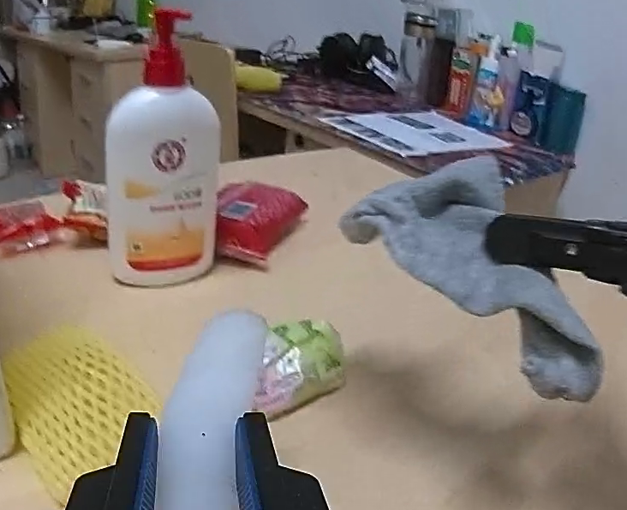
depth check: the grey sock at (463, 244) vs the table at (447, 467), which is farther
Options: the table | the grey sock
the table
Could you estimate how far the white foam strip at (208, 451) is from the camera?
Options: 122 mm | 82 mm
122 mm
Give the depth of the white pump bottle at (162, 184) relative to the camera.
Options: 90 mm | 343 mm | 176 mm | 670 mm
343 mm
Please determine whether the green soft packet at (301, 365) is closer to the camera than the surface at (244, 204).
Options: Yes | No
Yes
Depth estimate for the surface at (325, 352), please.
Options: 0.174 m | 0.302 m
0.302 m
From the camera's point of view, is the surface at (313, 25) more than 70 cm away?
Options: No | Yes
Yes
